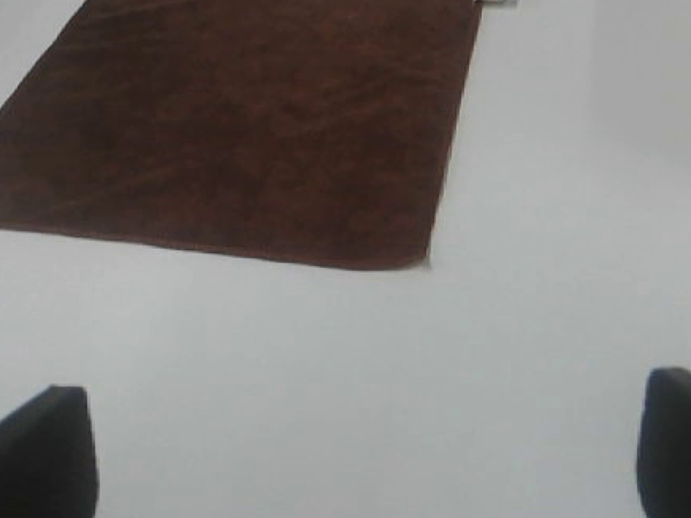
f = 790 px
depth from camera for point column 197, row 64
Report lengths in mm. 576
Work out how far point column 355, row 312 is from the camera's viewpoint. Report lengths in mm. 438
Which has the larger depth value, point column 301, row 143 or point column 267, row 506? point column 301, row 143
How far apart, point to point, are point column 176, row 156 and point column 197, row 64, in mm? 93
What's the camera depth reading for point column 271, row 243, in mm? 470
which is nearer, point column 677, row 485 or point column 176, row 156 point column 677, row 485
